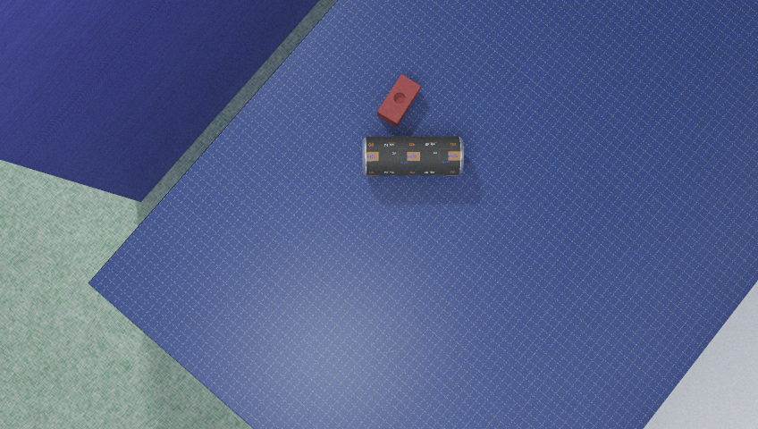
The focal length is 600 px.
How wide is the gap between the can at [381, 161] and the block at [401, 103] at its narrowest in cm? 2 cm
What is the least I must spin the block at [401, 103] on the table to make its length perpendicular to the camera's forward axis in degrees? 58°
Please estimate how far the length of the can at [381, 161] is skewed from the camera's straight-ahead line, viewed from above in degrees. 90°
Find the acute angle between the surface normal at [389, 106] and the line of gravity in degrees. 0°
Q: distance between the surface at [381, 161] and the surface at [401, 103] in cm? 10 cm
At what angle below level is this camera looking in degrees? 84°
